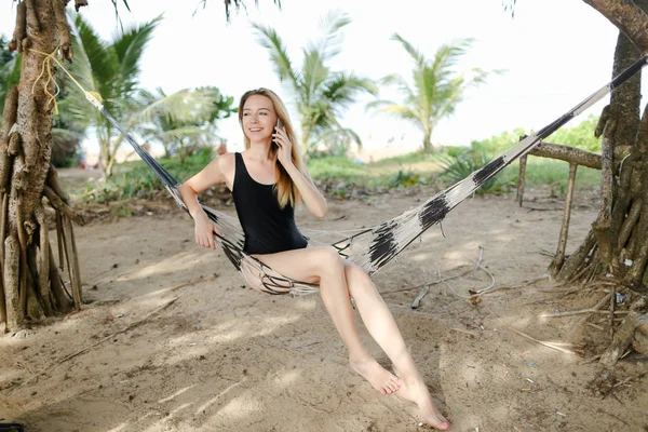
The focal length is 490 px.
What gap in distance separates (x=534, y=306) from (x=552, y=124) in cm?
77

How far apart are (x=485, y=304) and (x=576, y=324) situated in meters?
0.37

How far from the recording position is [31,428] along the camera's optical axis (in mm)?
1551

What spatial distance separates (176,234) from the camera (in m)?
3.67

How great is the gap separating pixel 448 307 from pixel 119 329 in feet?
4.76

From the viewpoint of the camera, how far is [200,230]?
1.69 metres

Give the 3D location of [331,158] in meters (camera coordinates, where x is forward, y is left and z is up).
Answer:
(8.85, -0.13, 1.03)

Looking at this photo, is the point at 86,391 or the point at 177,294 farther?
the point at 177,294

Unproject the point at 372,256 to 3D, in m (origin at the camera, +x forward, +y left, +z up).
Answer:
(1.76, -0.17, -0.14)

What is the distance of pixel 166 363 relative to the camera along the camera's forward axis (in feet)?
6.20

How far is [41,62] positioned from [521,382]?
2.26 metres

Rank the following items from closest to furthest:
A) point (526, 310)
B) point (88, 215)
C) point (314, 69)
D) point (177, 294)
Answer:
point (526, 310) < point (177, 294) < point (88, 215) < point (314, 69)

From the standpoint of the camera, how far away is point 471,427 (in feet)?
4.93

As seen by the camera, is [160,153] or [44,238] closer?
[44,238]

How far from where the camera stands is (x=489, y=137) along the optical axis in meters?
9.20

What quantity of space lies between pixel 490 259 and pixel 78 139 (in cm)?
860

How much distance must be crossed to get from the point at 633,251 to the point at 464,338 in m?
0.72

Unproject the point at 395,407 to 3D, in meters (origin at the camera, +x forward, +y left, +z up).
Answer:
(1.60, -0.23, -0.62)

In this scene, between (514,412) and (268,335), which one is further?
(268,335)

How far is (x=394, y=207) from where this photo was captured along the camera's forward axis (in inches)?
166

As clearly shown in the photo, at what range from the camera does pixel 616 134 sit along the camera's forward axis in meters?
2.01

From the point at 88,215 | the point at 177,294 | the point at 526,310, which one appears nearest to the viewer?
the point at 526,310

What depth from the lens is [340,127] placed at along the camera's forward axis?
27.9 feet
